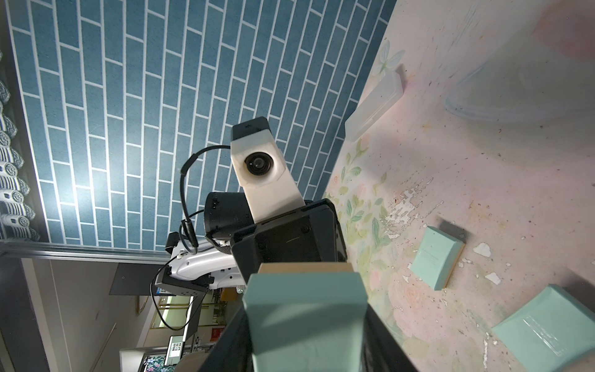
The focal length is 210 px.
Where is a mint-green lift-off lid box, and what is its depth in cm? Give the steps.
Position in the image: (438, 251)
Opposite edges: (424, 282), (446, 233)
Size in pixels = √((446 - 424)² + (282 - 233)²) = 54 px
Actual size ≈ 8.0 cm
Distance from the camera = focal length × actual size / size in pixels = 210 × 8.0 / 54 = 31.1 cm
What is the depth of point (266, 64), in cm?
58.3
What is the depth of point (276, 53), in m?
0.58
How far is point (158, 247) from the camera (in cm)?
74.8
